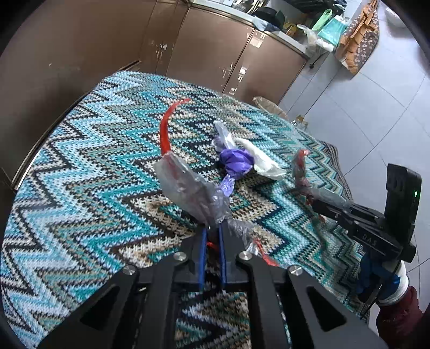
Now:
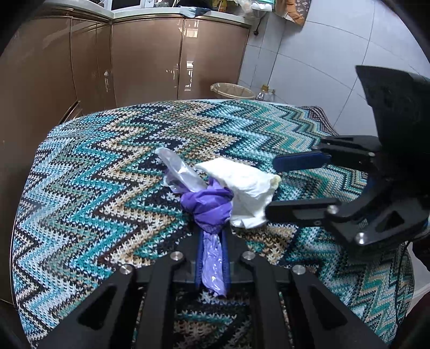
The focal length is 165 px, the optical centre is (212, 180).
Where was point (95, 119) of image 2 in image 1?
[160, 80]
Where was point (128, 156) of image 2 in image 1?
[179, 114]
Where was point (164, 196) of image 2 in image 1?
[197, 146]
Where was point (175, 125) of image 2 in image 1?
[218, 110]
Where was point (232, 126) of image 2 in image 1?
[258, 128]
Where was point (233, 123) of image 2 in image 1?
[259, 126]
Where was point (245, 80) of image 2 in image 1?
[286, 104]
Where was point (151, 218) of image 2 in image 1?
[184, 154]
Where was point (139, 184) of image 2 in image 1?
[183, 132]
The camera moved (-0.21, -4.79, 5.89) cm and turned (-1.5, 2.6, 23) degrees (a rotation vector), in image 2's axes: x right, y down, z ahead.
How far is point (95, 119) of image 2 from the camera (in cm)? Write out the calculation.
Same point in image 1: (160, 80)
Lens distortion: too large to triangulate
Depth ≈ 18.9 cm
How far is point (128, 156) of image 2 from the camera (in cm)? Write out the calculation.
Same point in image 1: (179, 114)
Lens distortion: too large to triangulate
Depth ≈ 15.7 cm
